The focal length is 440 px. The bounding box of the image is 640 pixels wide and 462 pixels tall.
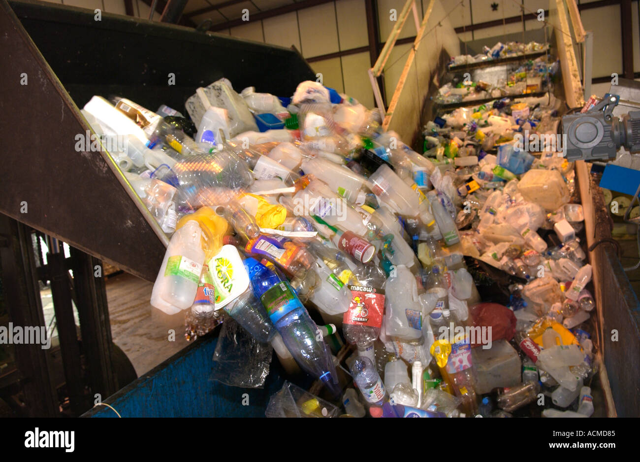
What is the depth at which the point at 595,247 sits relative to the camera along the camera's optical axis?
8.84 ft

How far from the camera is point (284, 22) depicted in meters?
11.2

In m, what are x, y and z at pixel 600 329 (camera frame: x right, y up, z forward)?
(1.64, -0.58, 2.60)

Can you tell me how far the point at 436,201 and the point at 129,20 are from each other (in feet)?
7.22

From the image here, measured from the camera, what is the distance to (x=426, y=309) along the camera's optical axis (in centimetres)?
230

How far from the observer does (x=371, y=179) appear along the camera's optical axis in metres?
2.74

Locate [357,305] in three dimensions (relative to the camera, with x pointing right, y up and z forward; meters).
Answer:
(0.16, -0.33, 1.96)

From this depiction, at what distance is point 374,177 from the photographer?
2.75 m

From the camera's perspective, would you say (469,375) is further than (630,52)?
No

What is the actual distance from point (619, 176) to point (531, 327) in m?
1.11

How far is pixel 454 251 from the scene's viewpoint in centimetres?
307

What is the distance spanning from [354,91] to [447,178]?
8177 millimetres

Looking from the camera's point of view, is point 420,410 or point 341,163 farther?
point 341,163

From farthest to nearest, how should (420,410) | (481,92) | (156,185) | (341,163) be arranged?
(481,92)
(341,163)
(156,185)
(420,410)

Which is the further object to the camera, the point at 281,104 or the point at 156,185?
the point at 281,104

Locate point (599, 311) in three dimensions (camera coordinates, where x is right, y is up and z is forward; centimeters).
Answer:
(165, -48, 262)

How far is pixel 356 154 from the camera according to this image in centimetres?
290

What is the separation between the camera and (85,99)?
2.69m

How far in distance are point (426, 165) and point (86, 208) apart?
7.77 feet

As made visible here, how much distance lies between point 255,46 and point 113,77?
3.60 ft

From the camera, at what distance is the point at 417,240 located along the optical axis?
2900 mm

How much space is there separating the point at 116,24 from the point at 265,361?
193 cm

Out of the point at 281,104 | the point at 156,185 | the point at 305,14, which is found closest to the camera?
the point at 156,185
